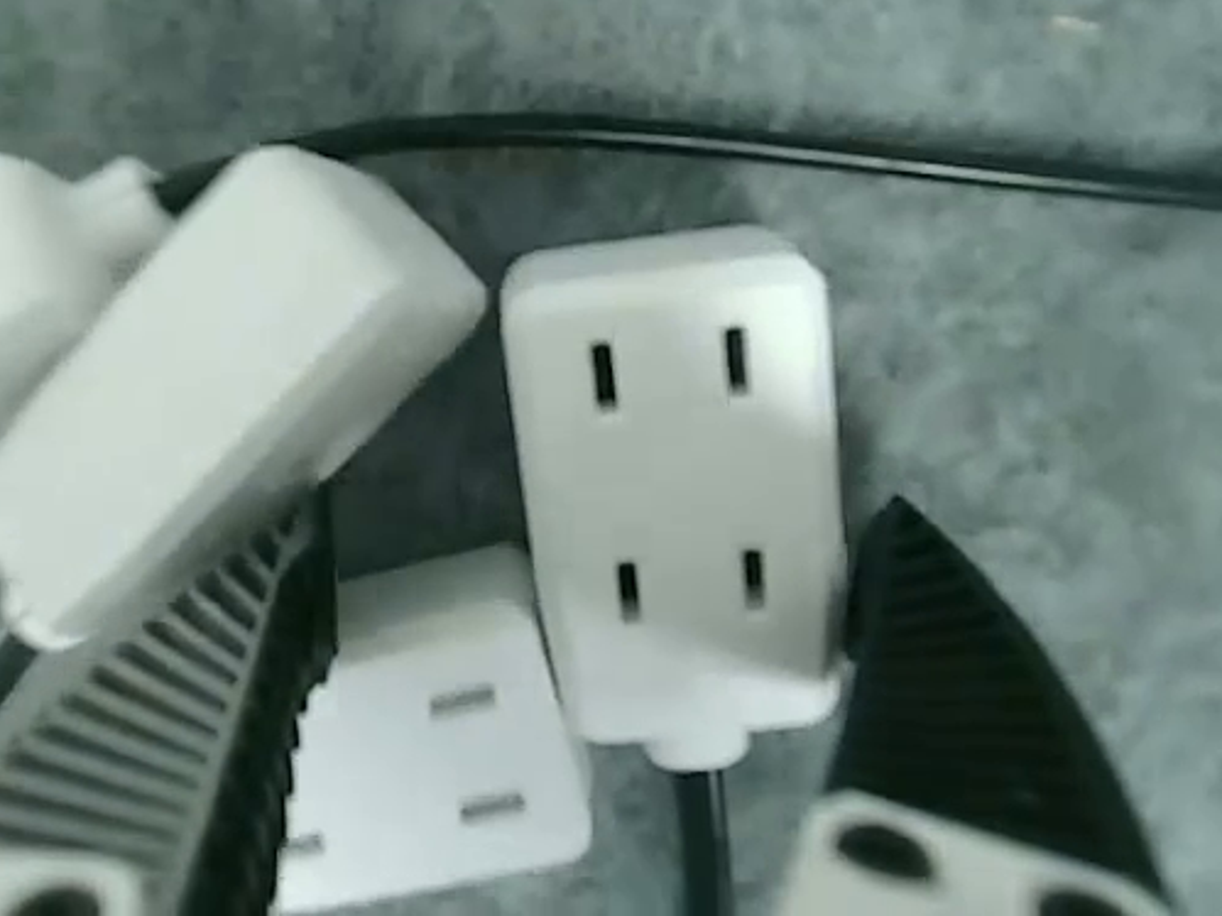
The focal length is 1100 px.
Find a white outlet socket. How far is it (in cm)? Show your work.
Position in the image: (677, 476)
Edge pixels: (655, 235), (721, 767)
Size in pixels = √((721 − 655)² + (767 − 235)²) = 536 px
Physical size ≈ 5.6 cm
Distance from the camera = focal length × physical size ÷ size in pixels = 1100 × 5.6 ÷ 536 = 11.5 cm
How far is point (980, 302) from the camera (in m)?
0.12
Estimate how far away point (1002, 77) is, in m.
0.11
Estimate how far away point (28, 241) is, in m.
0.10
